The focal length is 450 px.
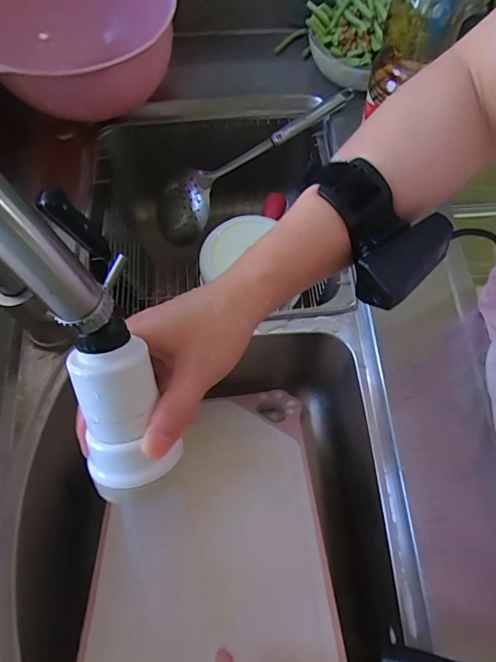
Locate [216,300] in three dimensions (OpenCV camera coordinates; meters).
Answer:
(-0.018, -0.017, 0.259)

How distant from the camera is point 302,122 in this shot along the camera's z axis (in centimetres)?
62.5

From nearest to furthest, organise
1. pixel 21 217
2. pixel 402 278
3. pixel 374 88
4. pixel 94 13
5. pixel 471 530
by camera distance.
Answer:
pixel 21 217 → pixel 402 278 → pixel 471 530 → pixel 374 88 → pixel 94 13

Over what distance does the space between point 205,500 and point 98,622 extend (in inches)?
6.14

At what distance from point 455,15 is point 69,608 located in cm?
72.6

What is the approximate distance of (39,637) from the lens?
46.1 cm

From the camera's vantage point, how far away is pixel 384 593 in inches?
22.41

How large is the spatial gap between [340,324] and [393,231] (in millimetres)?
237

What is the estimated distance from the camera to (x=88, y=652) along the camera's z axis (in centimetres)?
39.2

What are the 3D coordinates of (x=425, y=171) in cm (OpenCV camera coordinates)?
(11.5, -10.2, 28.9)

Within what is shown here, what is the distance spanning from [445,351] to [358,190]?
32.9cm

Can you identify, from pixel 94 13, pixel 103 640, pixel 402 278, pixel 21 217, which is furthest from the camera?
pixel 94 13

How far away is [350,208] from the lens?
27.9 centimetres

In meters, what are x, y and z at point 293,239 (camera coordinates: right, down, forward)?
(0.028, -0.054, 0.270)

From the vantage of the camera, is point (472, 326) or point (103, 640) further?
point (472, 326)

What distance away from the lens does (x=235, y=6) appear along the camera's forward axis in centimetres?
67.6

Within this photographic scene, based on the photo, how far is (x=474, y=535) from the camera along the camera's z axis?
18.39 inches

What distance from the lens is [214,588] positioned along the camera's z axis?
0.436 metres

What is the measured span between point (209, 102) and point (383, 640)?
743 millimetres

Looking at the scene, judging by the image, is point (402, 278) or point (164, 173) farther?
point (164, 173)

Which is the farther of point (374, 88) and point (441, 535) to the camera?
point (374, 88)

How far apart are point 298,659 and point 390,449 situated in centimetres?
21.4

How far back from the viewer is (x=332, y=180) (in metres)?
0.282
